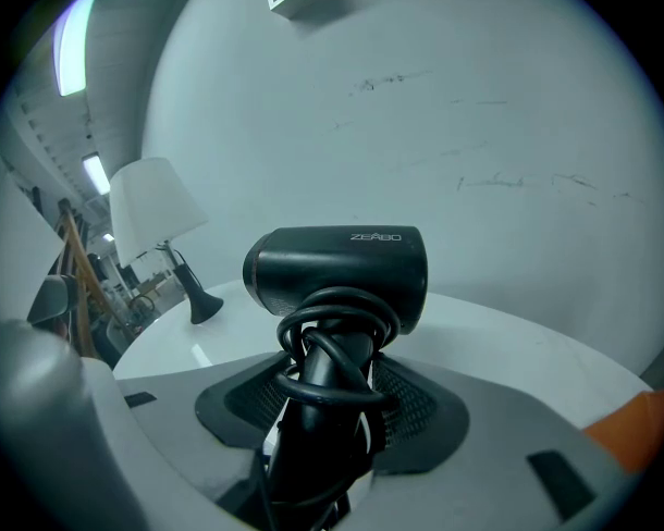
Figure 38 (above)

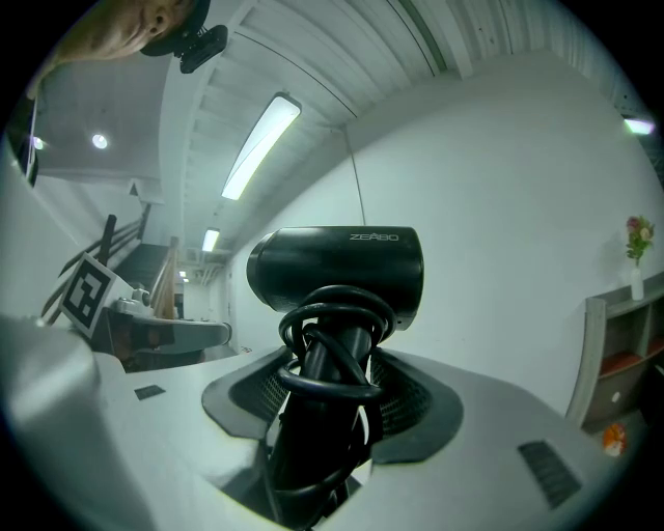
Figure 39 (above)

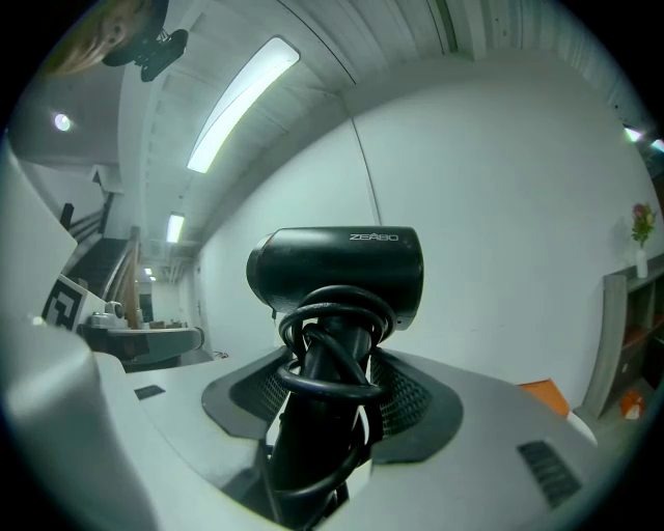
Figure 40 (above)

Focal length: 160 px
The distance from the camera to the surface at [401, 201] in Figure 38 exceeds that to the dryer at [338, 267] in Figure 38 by 11.7 cm.
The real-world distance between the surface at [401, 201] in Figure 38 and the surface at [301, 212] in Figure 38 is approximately 18.8 cm.
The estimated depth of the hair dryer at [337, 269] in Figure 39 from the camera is 9.8 cm.
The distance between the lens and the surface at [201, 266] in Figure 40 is 237.5 cm.
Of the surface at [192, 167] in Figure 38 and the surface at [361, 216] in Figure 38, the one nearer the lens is the surface at [361, 216] in Figure 38.
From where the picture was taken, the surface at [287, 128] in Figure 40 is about 109.6 cm away.
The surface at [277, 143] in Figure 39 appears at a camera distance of 119.9 cm.
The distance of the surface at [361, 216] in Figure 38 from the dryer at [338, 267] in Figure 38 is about 18.5 cm.
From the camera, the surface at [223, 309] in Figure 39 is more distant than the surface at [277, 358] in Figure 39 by 350.0 cm.
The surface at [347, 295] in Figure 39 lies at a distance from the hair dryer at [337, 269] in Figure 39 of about 1.7 cm.
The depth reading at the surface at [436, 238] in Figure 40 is 55.1 cm.
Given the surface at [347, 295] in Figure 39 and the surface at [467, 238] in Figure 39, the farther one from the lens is the surface at [467, 238] in Figure 39.
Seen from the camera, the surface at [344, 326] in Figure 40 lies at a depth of 8.7 cm.
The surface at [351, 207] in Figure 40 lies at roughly 76.7 cm from the camera.
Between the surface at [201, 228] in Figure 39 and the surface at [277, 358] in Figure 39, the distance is 336.0 cm.
